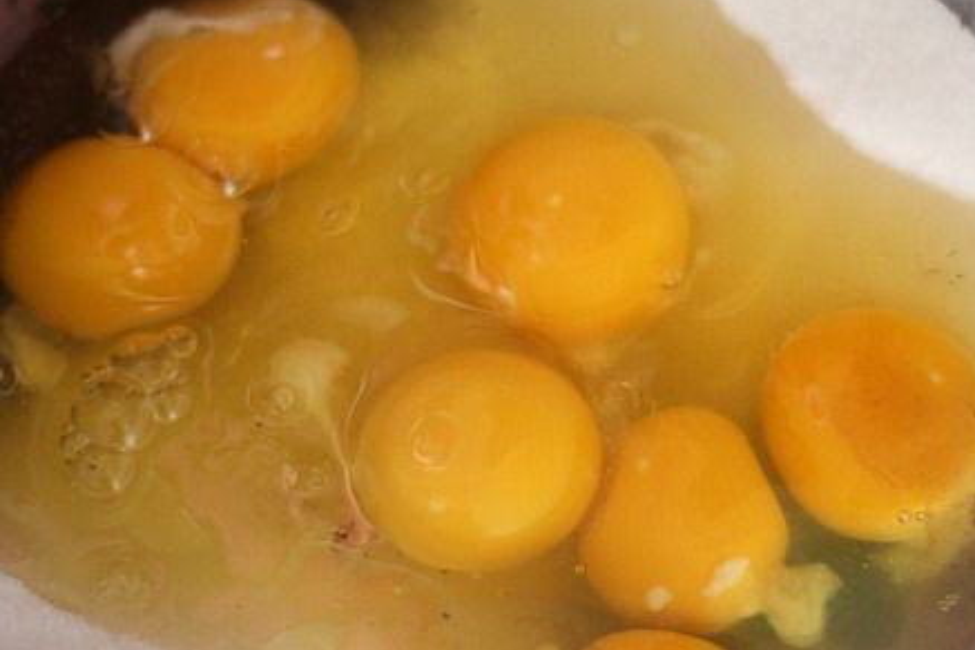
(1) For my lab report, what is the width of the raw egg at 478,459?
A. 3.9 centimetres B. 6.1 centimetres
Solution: A. 3.9 centimetres
